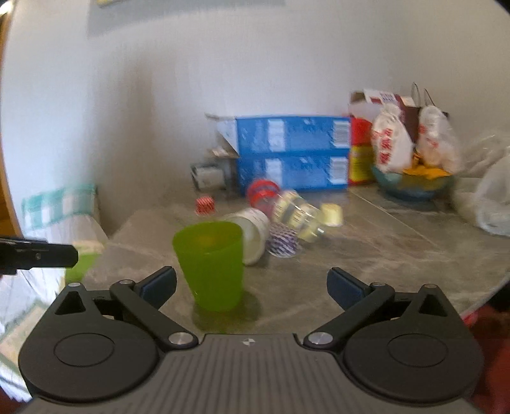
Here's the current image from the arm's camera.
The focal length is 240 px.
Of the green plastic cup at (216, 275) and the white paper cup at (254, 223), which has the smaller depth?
green plastic cup
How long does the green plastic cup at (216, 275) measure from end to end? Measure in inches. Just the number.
3.9
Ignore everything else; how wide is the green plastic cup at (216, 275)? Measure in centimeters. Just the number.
6.2
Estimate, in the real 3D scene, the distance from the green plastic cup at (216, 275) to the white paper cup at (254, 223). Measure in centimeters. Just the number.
10.9
